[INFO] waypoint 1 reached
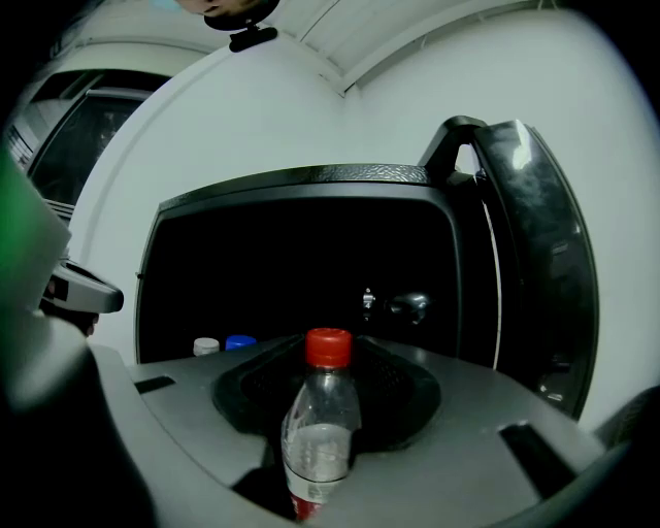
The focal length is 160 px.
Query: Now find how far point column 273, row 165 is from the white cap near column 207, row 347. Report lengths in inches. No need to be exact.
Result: 26 inches
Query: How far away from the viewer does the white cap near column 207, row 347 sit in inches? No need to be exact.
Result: 7 inches
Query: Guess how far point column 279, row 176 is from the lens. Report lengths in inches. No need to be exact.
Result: 5 inches
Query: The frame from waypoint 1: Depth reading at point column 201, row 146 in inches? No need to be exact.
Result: 15 inches
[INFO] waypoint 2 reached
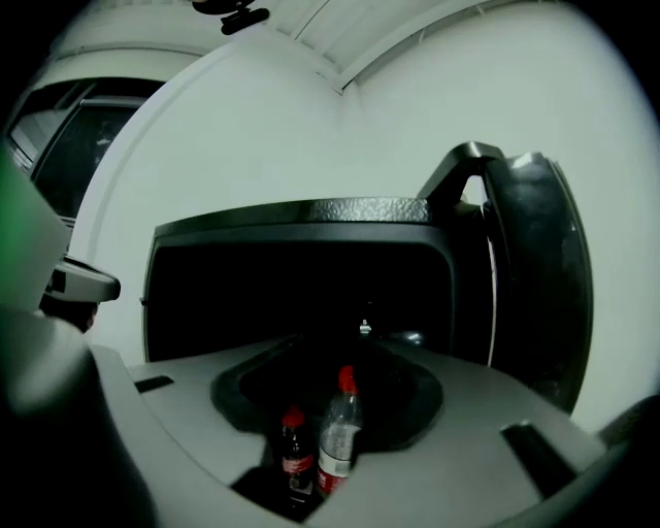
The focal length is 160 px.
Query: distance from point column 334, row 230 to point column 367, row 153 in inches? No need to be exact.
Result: 33 inches
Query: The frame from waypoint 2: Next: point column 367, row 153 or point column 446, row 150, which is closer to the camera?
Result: point column 446, row 150
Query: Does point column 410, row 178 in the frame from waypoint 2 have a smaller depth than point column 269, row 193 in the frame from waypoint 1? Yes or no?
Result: no
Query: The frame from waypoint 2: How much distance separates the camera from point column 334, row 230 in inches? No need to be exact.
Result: 4 inches
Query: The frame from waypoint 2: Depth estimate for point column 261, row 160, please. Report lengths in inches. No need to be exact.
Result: 21 inches
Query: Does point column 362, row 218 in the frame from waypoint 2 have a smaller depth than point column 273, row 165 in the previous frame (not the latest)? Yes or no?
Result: yes
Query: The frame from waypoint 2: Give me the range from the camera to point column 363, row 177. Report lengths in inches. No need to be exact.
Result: 28 inches
